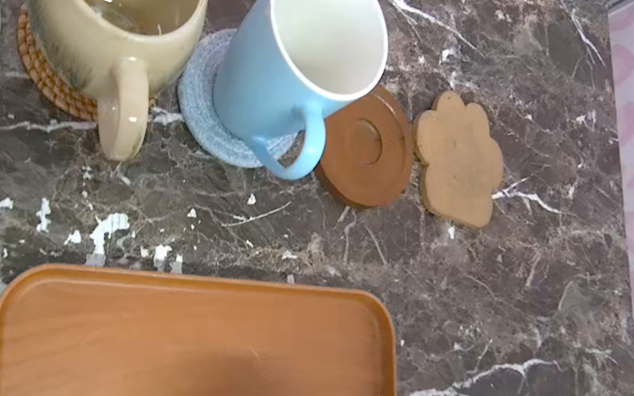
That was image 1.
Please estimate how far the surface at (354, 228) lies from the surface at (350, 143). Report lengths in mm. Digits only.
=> 69
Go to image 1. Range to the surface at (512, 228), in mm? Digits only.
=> 540
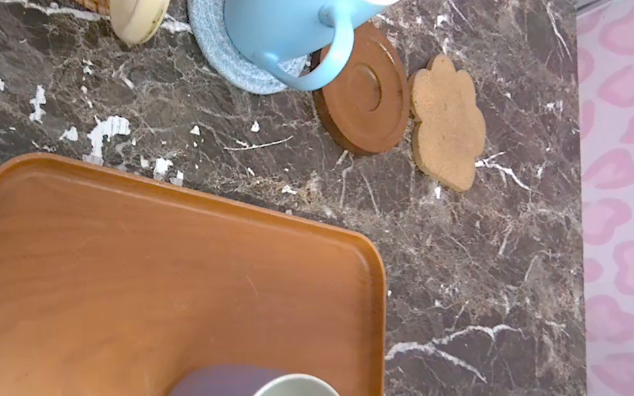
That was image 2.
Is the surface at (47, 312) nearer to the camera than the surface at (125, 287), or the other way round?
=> surface at (47, 312)
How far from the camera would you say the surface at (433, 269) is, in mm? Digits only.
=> 467
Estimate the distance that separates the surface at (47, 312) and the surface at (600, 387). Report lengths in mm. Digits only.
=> 723
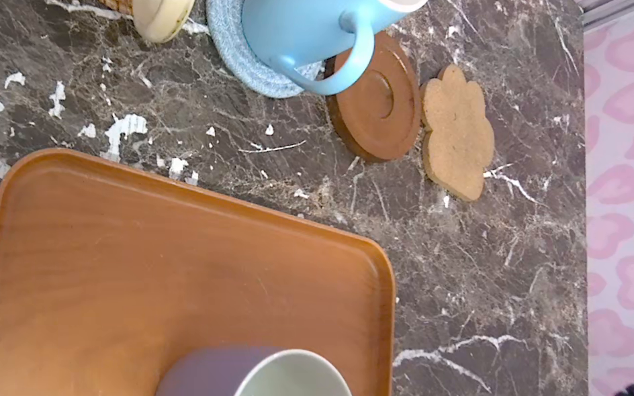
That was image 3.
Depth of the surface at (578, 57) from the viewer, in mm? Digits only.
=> 760
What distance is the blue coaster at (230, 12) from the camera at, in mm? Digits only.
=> 336
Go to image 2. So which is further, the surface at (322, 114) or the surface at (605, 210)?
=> surface at (605, 210)
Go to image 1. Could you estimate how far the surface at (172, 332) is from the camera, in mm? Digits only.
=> 291
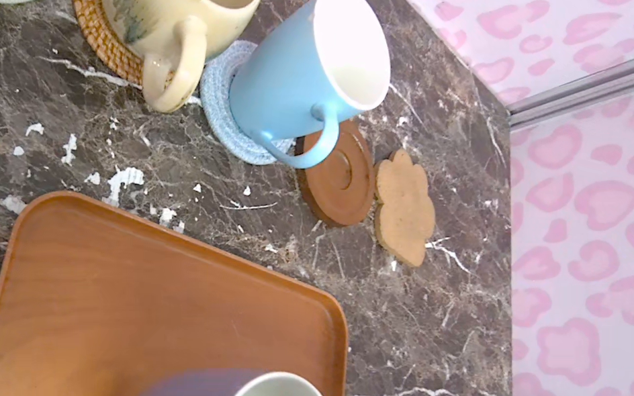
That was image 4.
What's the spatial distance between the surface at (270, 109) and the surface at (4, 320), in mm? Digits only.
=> 232
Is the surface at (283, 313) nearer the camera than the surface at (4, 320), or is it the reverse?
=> surface at (4, 320)
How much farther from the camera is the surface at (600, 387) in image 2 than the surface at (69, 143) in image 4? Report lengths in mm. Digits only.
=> 423
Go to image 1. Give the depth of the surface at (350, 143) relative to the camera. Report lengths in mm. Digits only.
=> 422
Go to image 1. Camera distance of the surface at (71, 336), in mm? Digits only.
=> 250
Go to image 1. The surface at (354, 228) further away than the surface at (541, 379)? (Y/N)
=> N
